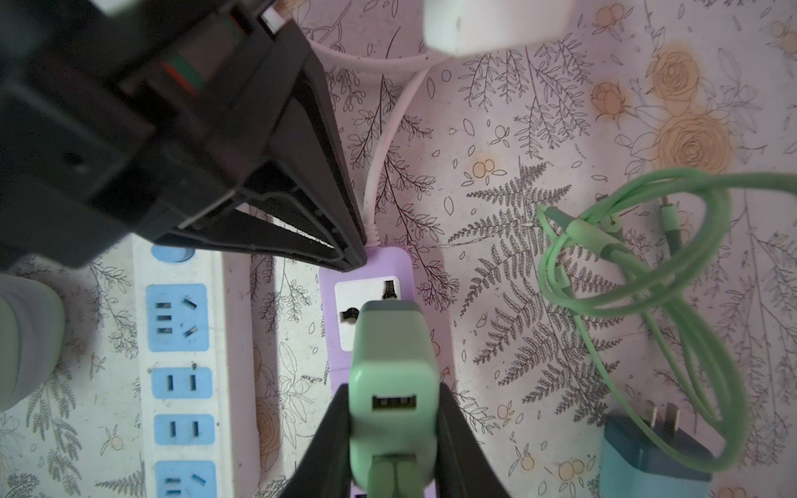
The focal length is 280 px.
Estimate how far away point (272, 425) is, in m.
0.179
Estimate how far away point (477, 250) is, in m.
0.171
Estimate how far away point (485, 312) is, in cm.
17.2
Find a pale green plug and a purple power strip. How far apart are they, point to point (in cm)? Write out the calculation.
Pale green plug: pixel (394, 377), depth ≈ 7.6 cm
Purple power strip: pixel (388, 260), depth ≈ 14.2 cm
Offset across the image ≈ 2.6 cm
Depth offset = 14.2 - 7.6 = 6.6 cm
Total distance = √(offset across the image² + depth offset²) = √(2.6² + 6.6²) = 7.1 cm
